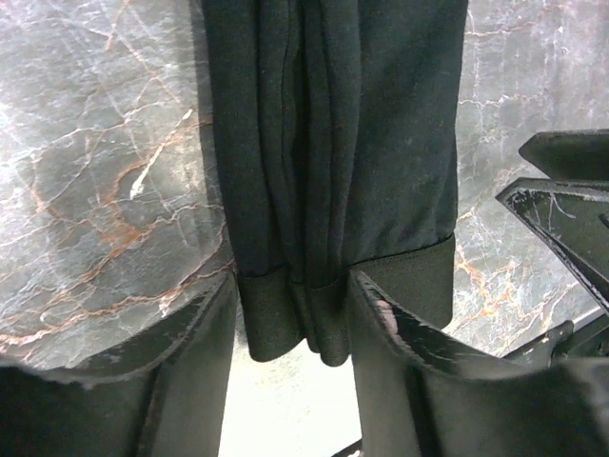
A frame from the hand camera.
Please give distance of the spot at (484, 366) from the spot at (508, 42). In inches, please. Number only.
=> 7.3
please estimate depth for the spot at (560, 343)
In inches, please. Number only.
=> 12.0
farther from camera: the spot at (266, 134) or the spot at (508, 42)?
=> spot at (508, 42)
